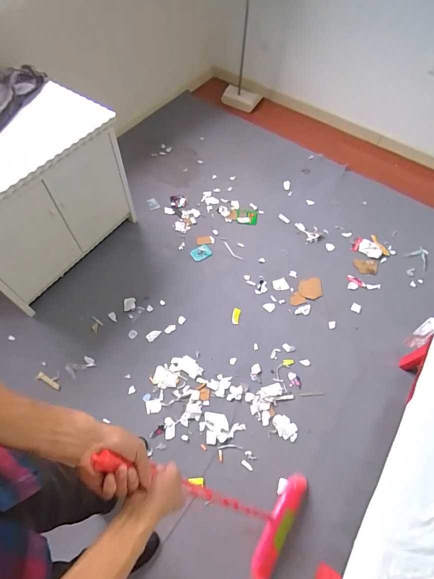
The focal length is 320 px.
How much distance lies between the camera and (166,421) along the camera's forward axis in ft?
4.31

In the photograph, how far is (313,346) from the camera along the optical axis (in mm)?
1467

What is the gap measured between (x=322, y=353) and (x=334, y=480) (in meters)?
0.50

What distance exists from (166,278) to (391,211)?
52.95 inches

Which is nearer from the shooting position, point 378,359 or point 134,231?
point 378,359

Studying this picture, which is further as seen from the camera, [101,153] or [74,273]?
[74,273]

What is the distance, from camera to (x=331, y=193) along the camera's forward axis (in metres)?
1.90

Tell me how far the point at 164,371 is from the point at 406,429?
932 mm

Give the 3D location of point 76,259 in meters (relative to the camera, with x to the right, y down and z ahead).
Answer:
(-0.707, -0.153, 1.599)

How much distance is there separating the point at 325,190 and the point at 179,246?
951mm

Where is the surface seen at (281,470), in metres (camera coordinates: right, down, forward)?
(0.248, 0.693, 1.212)

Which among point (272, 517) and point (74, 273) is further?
point (74, 273)

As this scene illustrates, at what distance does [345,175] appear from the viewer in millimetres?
1964

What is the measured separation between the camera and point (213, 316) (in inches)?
61.19

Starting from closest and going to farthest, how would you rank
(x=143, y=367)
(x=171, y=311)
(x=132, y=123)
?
(x=143, y=367) → (x=171, y=311) → (x=132, y=123)

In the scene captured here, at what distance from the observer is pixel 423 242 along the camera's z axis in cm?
173.9

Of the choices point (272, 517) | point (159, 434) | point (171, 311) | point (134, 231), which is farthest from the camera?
point (134, 231)

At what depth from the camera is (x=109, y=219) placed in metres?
1.61

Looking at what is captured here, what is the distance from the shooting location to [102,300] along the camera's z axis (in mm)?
1577

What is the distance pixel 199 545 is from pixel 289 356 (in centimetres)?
77.3

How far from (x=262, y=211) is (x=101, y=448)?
162.7 centimetres

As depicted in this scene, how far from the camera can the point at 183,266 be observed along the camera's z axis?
1.68 metres

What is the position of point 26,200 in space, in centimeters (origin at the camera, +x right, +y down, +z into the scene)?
(-73.2, -34.1, 121.9)
